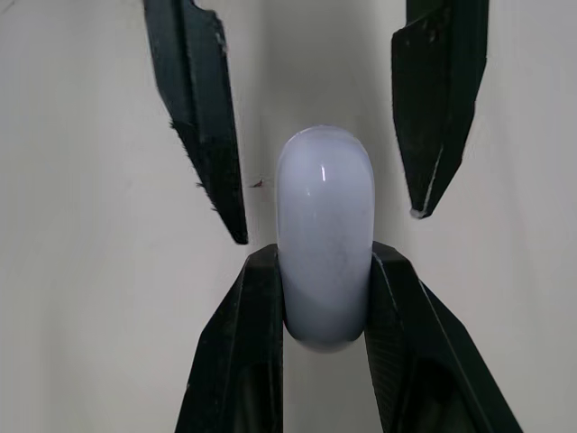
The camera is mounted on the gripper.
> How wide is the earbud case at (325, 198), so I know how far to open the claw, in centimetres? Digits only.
2.1
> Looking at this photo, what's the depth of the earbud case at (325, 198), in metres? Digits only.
0.071
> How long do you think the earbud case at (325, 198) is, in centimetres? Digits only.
5.1
